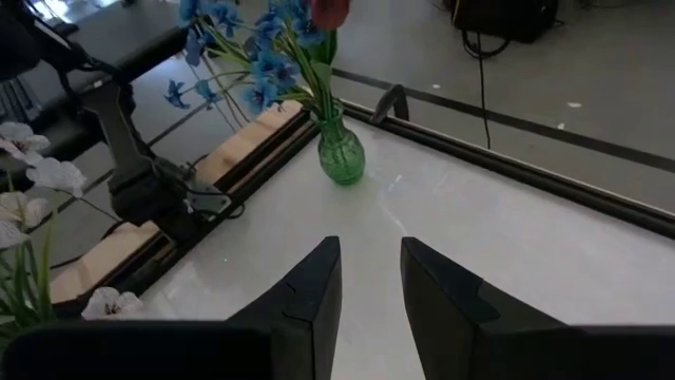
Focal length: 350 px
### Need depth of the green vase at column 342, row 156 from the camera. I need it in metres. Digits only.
0.528

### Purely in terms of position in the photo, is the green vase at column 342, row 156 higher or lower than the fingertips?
higher

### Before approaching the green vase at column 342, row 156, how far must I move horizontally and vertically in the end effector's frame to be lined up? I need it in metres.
left by 0.009 / down by 0.080

